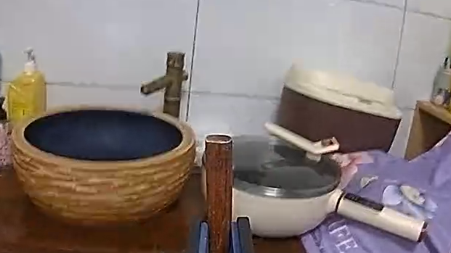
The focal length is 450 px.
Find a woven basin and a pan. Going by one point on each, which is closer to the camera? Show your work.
Woven basin: at (86, 164), depth ≈ 73.0 cm
Pan: at (285, 177), depth ≈ 82.7 cm
Depths: 73.0 < 82.7
Closer: woven basin
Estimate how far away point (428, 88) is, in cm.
127.7
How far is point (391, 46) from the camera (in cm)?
121.9
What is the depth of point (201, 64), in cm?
115.0
